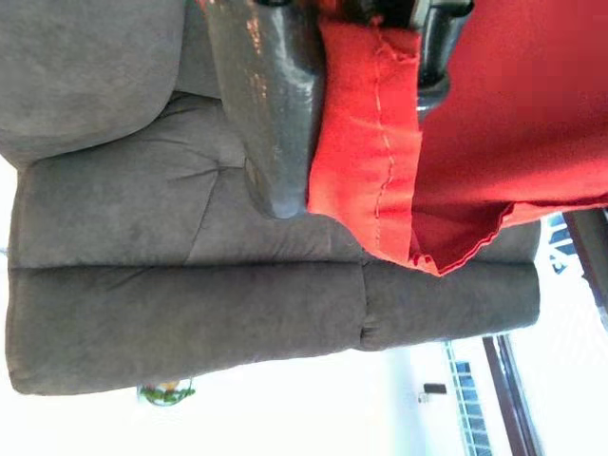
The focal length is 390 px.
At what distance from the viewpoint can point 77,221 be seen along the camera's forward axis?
0.608 metres

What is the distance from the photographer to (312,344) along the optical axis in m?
0.782

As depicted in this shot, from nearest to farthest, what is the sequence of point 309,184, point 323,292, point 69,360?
point 309,184
point 69,360
point 323,292

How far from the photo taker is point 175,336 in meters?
0.656

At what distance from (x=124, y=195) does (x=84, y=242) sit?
9.7cm

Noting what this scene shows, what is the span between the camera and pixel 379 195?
0.229 ft

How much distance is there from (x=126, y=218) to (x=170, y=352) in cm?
23.9

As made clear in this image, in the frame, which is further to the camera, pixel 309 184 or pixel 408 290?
pixel 408 290

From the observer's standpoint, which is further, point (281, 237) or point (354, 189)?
point (281, 237)

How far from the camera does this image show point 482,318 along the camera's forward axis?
0.869 metres

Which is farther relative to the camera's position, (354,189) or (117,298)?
(117,298)

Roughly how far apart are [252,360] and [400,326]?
332mm

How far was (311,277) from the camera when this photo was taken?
814 mm

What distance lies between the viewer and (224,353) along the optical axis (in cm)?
69.5

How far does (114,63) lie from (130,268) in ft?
1.084

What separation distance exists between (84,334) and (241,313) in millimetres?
254

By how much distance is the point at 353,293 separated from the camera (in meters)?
0.858

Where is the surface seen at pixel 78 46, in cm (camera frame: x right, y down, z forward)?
(-25.3, -20.1, 43.3)

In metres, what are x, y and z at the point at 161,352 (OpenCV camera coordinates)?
(-0.238, 0.217, 0.648)

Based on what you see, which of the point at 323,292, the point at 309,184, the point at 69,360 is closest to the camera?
the point at 309,184

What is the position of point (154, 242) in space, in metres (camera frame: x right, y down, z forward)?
(-0.254, 0.032, 0.655)

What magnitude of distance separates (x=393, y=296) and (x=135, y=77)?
2.133ft

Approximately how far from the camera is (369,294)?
866mm
